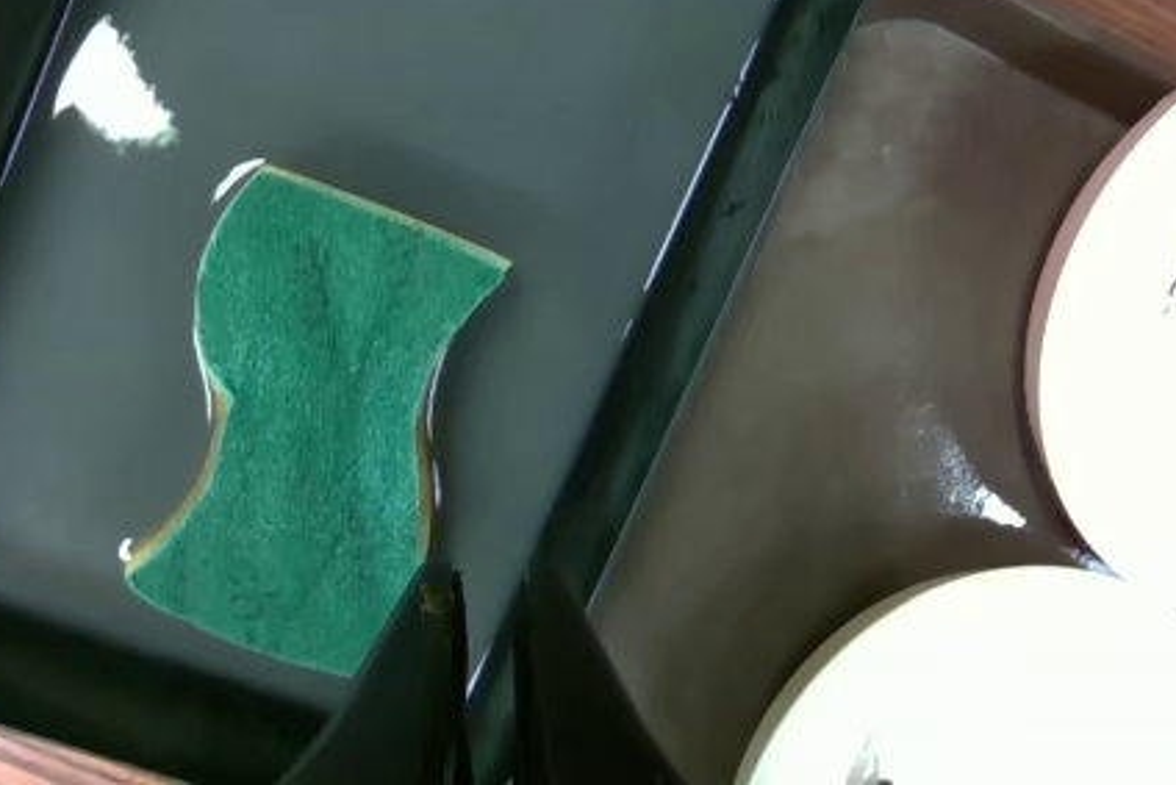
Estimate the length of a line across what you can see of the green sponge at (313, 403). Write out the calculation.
Real span ≈ 11.5 cm
Edges: (245, 644), (370, 203)
Span in the image = √((370 − 245)² + (644 − 203)²) = 458 px
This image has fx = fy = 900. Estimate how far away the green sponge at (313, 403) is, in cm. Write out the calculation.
Depth = focal length × real span ÷ span in the image = 900 × 11.5 ÷ 458 = 22.6 cm
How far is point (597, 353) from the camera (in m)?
0.26
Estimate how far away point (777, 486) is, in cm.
26.9
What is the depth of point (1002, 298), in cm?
27.0
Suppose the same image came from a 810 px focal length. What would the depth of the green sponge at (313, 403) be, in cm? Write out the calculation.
Depth = focal length × real span ÷ span in the image = 810 × 11.5 ÷ 458 = 20.3 cm
